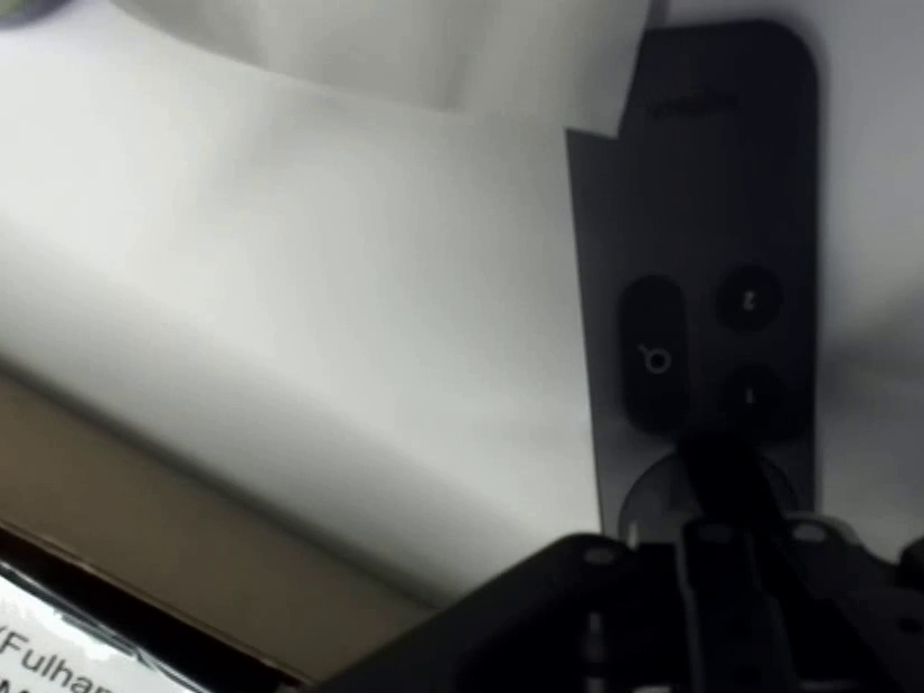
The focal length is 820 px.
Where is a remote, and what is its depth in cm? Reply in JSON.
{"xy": [700, 212], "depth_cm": 15.3}
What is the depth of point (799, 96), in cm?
14.7
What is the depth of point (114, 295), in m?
0.16
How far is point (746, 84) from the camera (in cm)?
14.6
